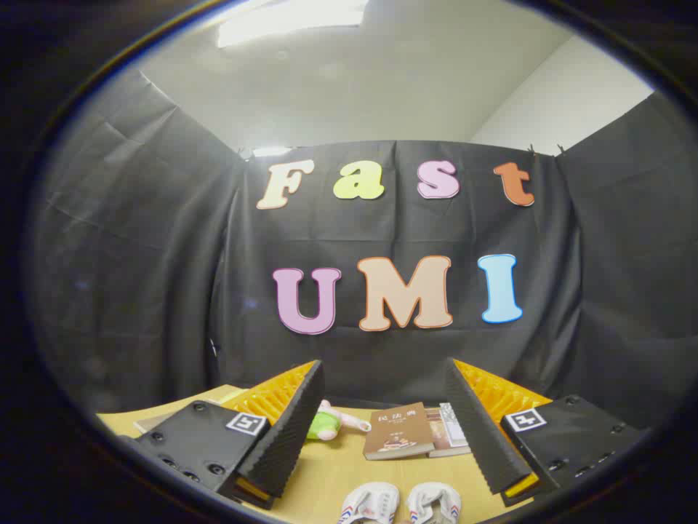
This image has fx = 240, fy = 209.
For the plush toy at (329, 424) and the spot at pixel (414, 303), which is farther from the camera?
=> The spot at pixel (414, 303).
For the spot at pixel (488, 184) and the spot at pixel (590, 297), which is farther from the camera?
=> The spot at pixel (488, 184).
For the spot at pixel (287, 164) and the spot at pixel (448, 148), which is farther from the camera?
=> The spot at pixel (287, 164).
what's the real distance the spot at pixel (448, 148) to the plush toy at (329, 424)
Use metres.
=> Roughly 1.428 m.
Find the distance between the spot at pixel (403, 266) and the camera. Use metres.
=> Roughly 0.933 m.
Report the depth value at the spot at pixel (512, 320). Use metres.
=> Roughly 0.740 m.
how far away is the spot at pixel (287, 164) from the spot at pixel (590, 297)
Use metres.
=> Roughly 1.693 m.
